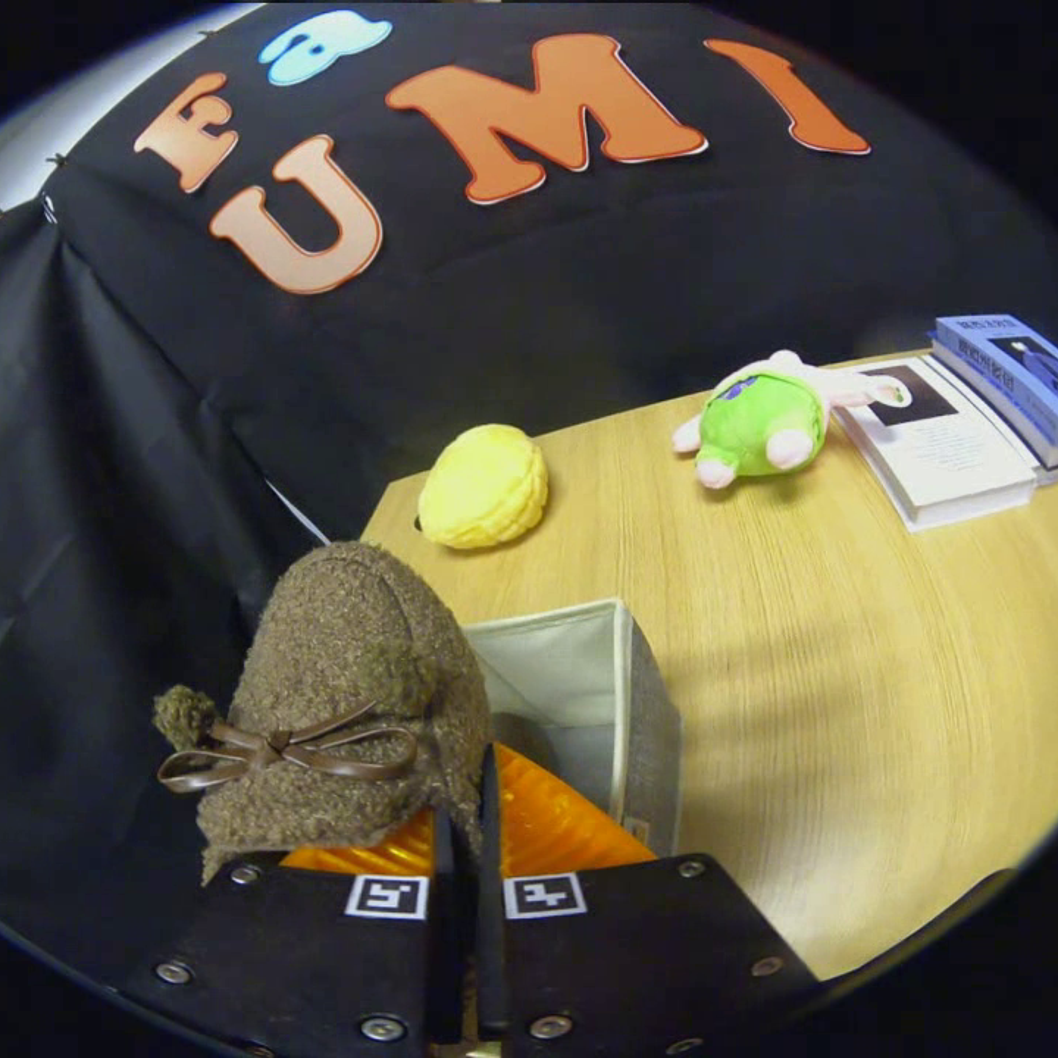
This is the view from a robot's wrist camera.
* **d(the storage box at [567, 663], the green plush toy at [757, 431]):** 29.5 centimetres.
* **the yellow plush toy at [484, 494] width, estimated:** 14.3 centimetres.
* **the green plush toy at [757, 431] observed depth:** 35.9 centimetres.
* **farther of the yellow plush toy at [484, 494] and the storage box at [567, 663]:** The yellow plush toy.
* **dist the yellow plush toy at [484, 494] to the thin brown leather bow at [307, 754]:** 43.6 centimetres.
